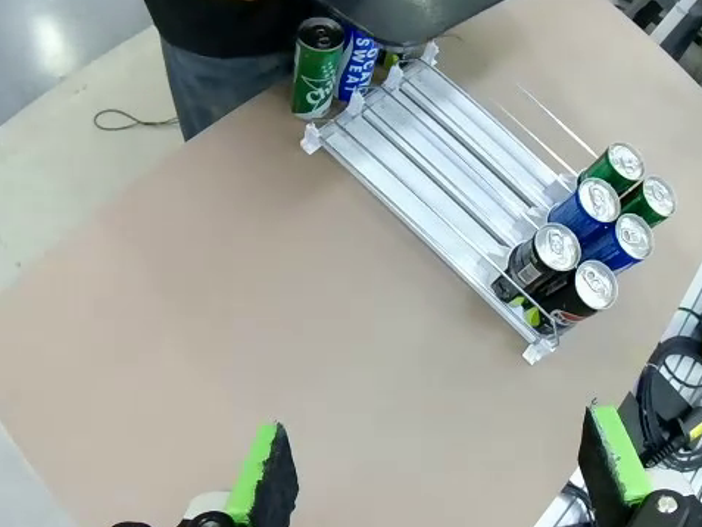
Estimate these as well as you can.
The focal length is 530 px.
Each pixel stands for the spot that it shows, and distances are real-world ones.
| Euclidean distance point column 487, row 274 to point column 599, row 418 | 49.9 cm |
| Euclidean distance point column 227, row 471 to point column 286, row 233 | 26.3 cm |
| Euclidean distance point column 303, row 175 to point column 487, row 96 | 29.8 cm |
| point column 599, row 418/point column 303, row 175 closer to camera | point column 599, row 418 |
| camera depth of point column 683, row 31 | 198.1 cm |
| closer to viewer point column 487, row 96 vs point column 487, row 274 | point column 487, row 274 |
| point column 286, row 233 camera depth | 59.1 cm |
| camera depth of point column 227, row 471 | 49.3 cm |
